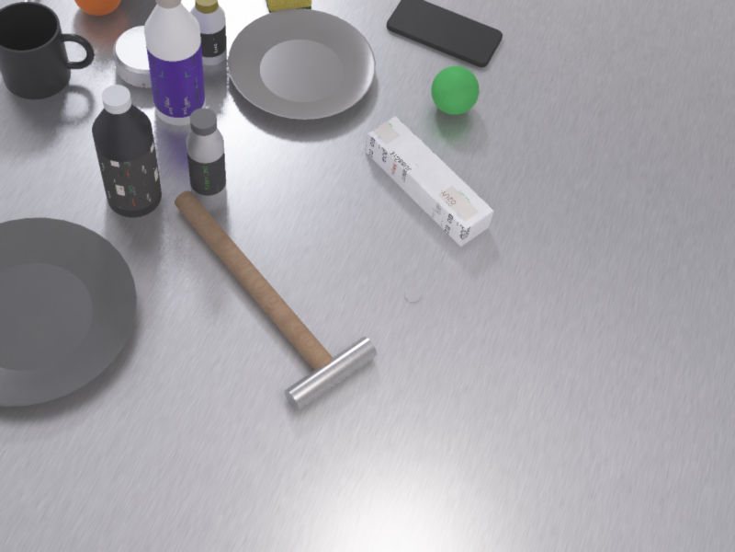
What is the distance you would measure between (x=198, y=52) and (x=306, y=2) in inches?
9.86

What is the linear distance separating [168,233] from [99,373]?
207 millimetres

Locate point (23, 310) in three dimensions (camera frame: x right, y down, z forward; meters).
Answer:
(-0.388, 0.039, 1.152)

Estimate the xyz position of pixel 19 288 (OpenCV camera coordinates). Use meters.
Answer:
(-0.397, 0.014, 1.166)

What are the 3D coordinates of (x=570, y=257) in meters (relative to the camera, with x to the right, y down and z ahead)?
(0.249, -0.023, 1.259)

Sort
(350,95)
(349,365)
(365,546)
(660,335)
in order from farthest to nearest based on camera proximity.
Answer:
1. (350,95)
2. (660,335)
3. (349,365)
4. (365,546)

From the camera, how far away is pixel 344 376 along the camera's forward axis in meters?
1.132

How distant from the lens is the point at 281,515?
106.0cm

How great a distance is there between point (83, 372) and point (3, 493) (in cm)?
14.8

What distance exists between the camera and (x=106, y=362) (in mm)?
1108

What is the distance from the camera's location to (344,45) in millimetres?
1395

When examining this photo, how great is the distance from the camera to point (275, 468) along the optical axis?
108.5cm

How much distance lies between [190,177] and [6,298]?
0.253m

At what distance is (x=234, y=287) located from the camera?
1196mm

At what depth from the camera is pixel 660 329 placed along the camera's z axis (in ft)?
3.988

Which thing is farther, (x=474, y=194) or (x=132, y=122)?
(x=474, y=194)

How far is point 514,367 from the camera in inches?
46.17

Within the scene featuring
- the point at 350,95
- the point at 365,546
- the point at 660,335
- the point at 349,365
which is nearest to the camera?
the point at 365,546

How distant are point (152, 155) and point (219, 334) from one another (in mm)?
219

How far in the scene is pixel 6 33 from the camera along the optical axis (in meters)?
1.304

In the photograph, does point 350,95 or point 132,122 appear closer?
point 132,122

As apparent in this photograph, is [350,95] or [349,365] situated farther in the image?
[350,95]

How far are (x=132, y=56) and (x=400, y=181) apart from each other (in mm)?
383
